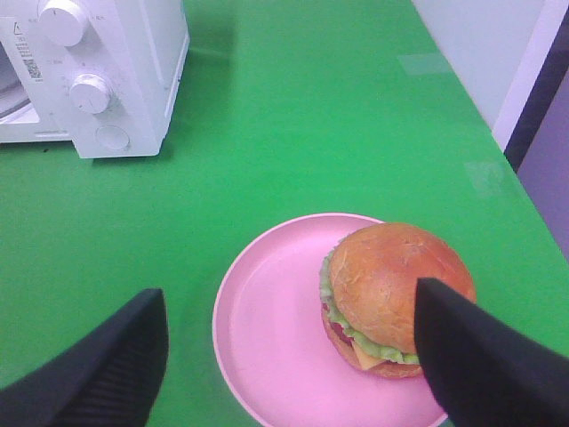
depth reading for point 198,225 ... 47.1 cm.
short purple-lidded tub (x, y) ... Can't see any short purple-lidded tub.
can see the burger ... Yes.
